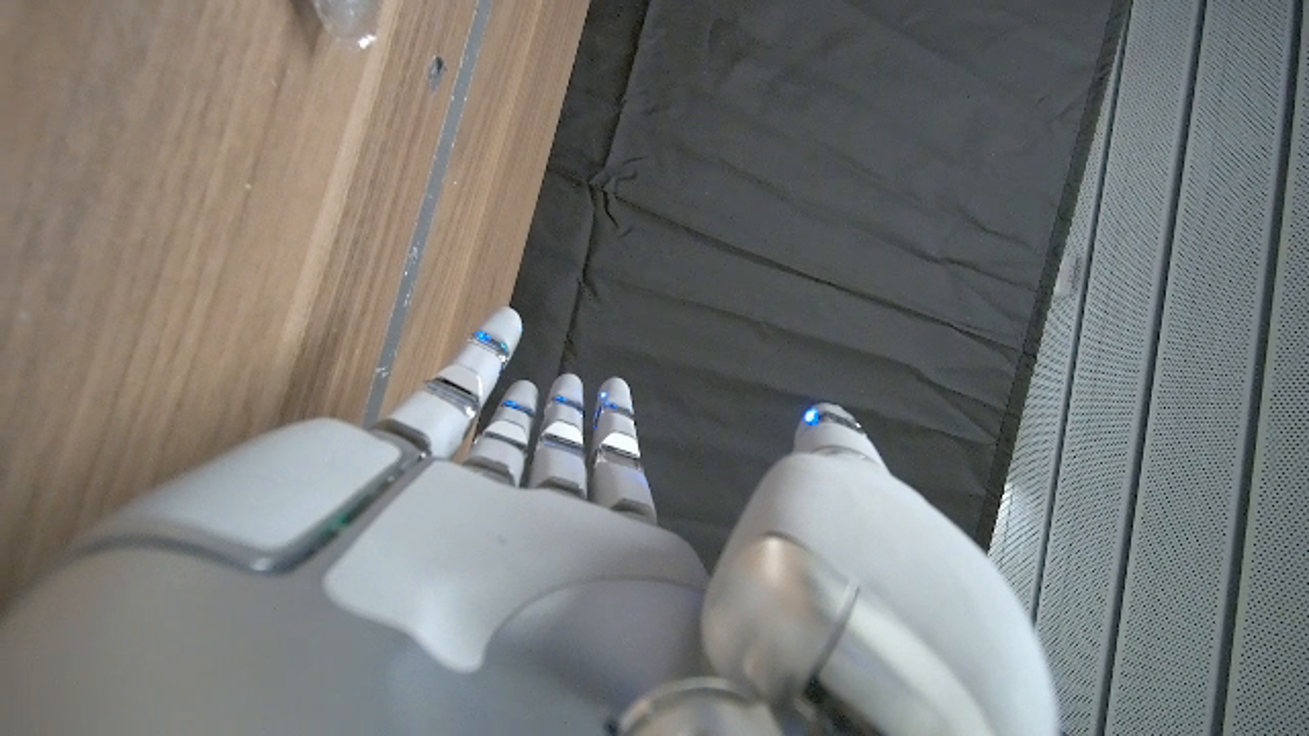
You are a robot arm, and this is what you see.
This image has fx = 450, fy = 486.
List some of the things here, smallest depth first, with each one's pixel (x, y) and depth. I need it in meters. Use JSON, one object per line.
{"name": "wooden cabinet", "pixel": [226, 221], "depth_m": 0.131}
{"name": "black fabric sheet", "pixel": [749, 215], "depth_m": 0.684}

